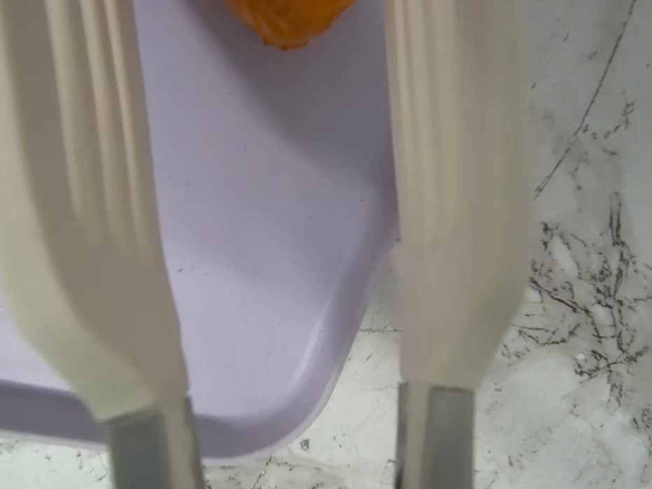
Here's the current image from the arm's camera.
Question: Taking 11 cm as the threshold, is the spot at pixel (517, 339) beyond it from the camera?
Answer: Yes.

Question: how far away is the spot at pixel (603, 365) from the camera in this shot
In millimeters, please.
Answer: 206 mm from the camera.

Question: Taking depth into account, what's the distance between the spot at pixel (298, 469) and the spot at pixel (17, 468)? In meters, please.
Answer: About 0.096 m.

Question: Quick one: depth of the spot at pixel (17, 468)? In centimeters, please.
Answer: It's 14.6 cm away.

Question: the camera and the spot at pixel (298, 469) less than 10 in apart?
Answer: Yes.

